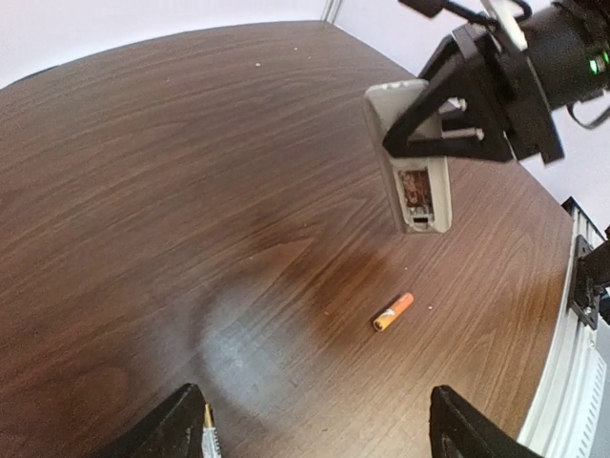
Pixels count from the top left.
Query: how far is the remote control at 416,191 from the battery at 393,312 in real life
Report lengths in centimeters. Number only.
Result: 9.7
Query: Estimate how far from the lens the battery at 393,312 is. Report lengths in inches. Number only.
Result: 9.8
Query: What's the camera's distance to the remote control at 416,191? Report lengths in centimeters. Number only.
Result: 22.2
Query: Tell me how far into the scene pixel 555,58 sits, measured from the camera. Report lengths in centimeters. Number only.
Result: 10.9
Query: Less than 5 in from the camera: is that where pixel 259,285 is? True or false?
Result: False.
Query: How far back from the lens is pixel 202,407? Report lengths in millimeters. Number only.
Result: 95
